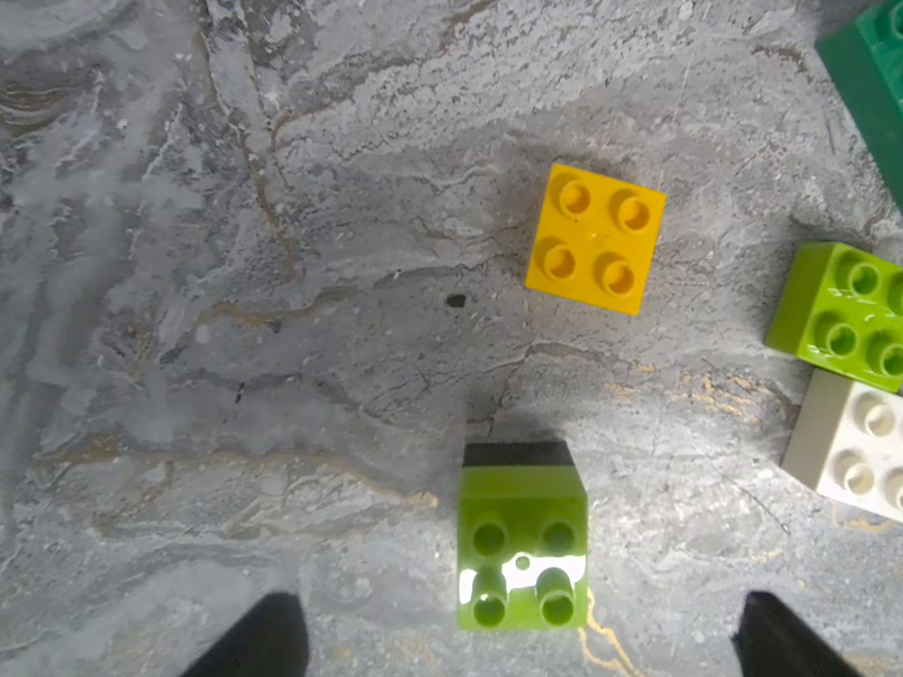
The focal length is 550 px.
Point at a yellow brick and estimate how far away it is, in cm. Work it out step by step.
Pixel: (596, 236)
Opposite edges: (539, 224), (653, 254)
Apparent span = √((653 - 539)² + (254 - 224)²) = 118 px
Physical span ≈ 3.1 cm
Distance from the camera = focal length · physical span / apparent span = 550 · 3.1 / 118 = 14.4 cm
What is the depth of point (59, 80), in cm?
15.4
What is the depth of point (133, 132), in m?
0.156
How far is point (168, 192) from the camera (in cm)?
15.8
